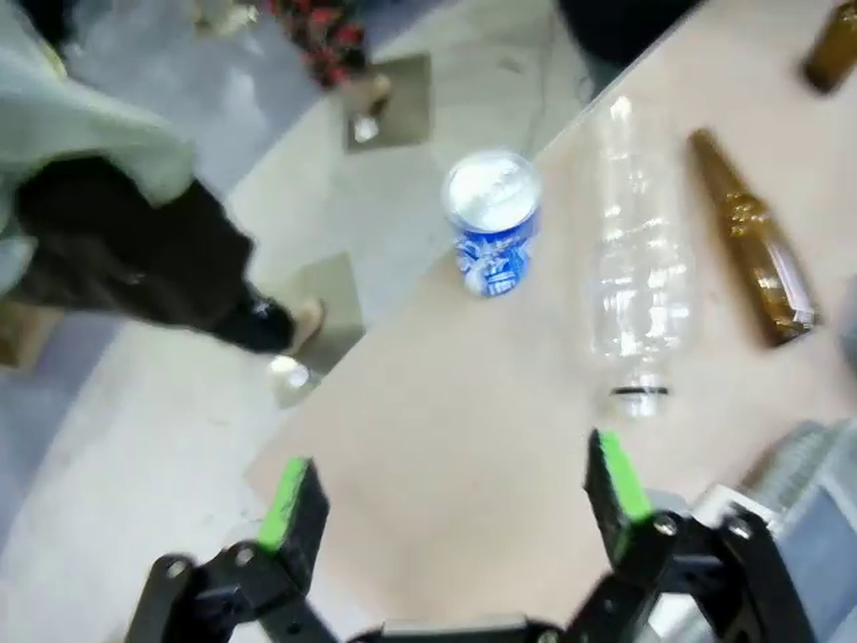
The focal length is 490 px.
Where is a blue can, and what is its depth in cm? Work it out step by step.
Location: (492, 190)
Endpoints: (457, 230), (538, 212)
Span in pixels = sqrt((538 - 457)**2 + (230 - 212)**2) = 83 px
Actual span ~ 4.8 cm
Distance from the camera = focal length * actual span / span in pixels = 490 * 4.8 / 83 = 28.3 cm
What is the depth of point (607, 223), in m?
0.376
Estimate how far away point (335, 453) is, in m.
0.382
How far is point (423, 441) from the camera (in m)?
0.371
